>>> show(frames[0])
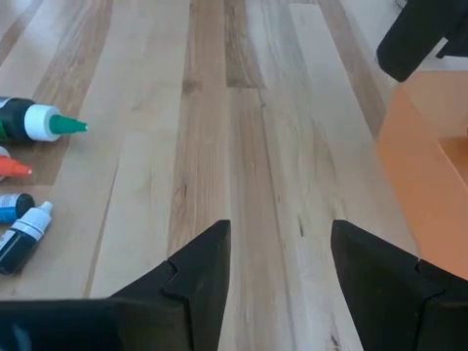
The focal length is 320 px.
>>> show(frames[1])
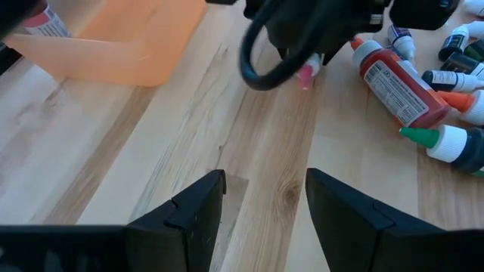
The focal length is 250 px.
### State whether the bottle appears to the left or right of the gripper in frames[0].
left

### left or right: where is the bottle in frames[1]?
right

